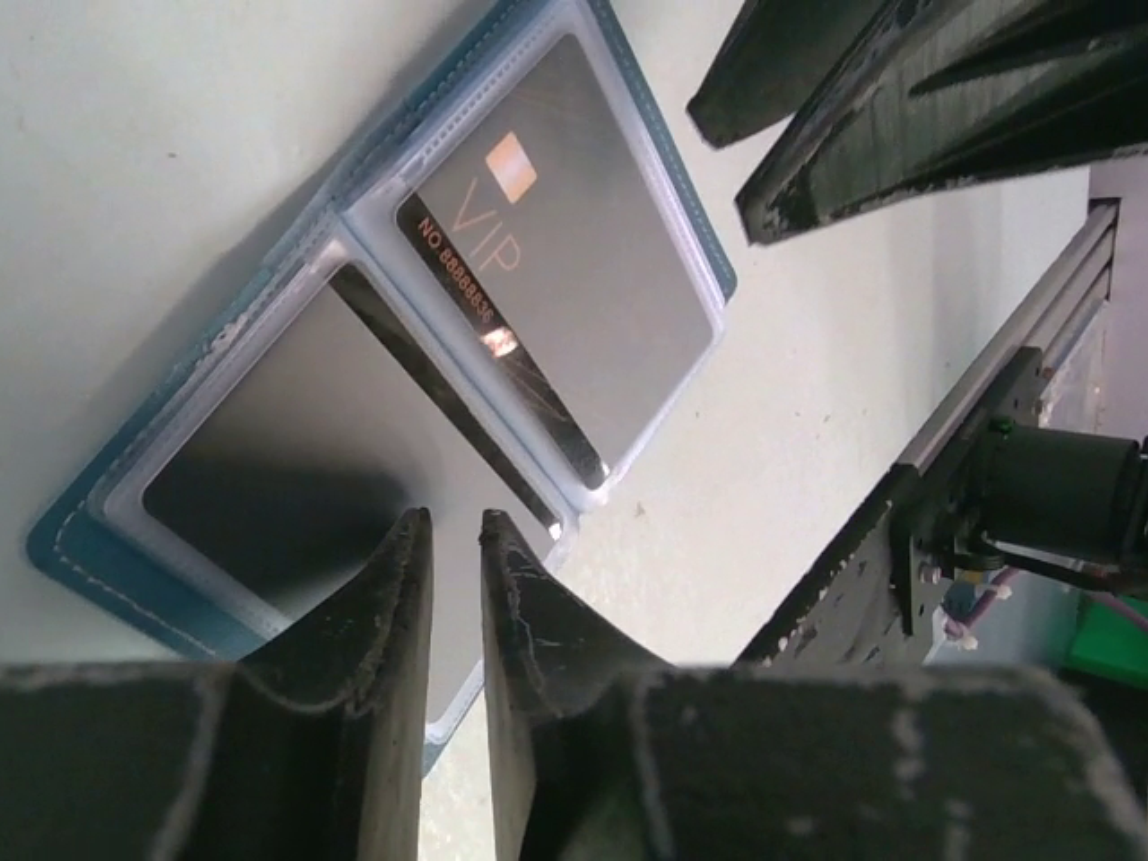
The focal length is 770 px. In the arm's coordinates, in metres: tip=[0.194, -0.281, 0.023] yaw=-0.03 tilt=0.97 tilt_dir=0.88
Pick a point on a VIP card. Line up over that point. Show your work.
VIP card: pixel (578, 253)
Where the gripper would land: (401, 507)
Error right in the image: about 0.038 m
Error up in the image: about 0.053 m
Image right, in the arm's axes = (cos(yaw), sin(yaw)) = (cos(-0.03), sin(-0.03)) = (1.000, -0.030)
Image up, in the arm's axes = (-sin(yaw), cos(yaw)) = (0.030, 1.000)
Move = error right * image right + error up * image up = 0.038 * (1.000, -0.030) + 0.053 * (0.030, 1.000) = (0.040, 0.052) m
Goal = tip + move = (0.194, -0.281) + (0.040, 0.052) = (0.234, -0.229) m
Distance to move = sqrt(0.040^2 + 0.052^2) = 0.066 m
Lined up before moving (within 0.02 m)? 0.066 >= 0.02, so no
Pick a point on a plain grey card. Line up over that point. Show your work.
Plain grey card: pixel (309, 431)
Where the gripper would land: (401, 507)
Error right in the image: about -0.025 m
Error up in the image: about 0.020 m
Image right, in the arm's axes = (cos(yaw), sin(yaw)) = (cos(-0.03), sin(-0.03)) = (1.000, -0.030)
Image up, in the arm's axes = (-sin(yaw), cos(yaw)) = (0.030, 1.000)
Move = error right * image right + error up * image up = -0.025 * (1.000, -0.030) + 0.020 * (0.030, 1.000) = (-0.024, 0.021) m
Goal = tip + move = (0.194, -0.281) + (-0.024, 0.021) = (0.170, -0.260) m
Distance to move = sqrt((-0.024)^2 + 0.021^2) = 0.032 m
Lined up before moving (within 0.02 m)? 0.032 >= 0.02, so no
